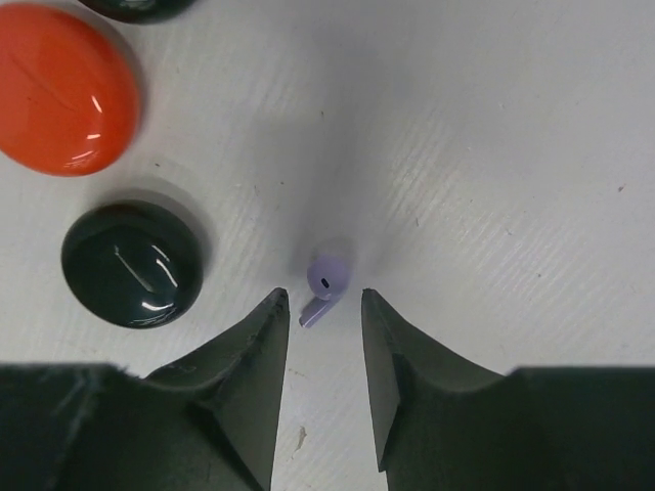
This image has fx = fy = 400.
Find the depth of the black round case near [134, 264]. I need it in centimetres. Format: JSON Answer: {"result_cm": 13.5}
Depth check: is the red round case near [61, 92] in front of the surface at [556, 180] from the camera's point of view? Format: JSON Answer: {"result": true}
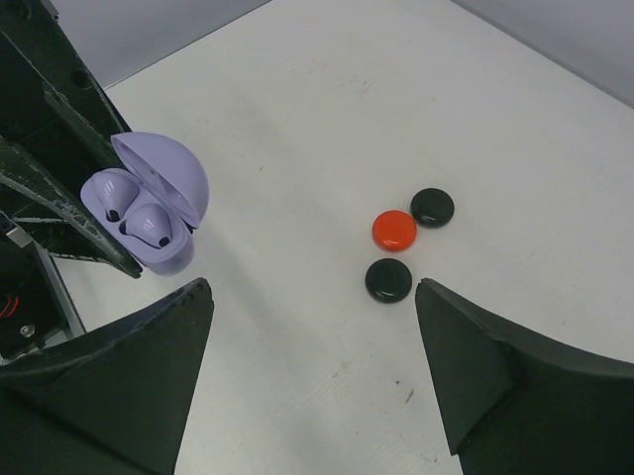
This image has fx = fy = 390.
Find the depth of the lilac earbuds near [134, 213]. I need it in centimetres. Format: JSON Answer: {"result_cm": 13.8}
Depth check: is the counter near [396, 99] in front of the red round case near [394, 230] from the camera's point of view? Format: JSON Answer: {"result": false}
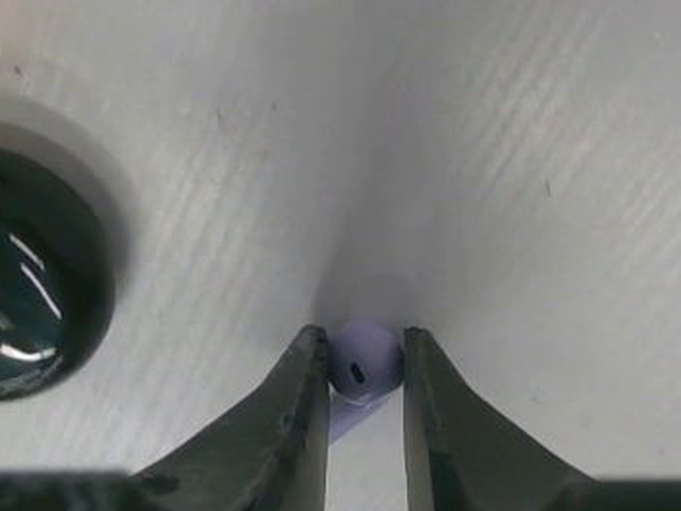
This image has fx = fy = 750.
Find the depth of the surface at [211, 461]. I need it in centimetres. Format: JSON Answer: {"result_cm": 8.2}
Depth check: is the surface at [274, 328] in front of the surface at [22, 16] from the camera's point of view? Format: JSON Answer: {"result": false}
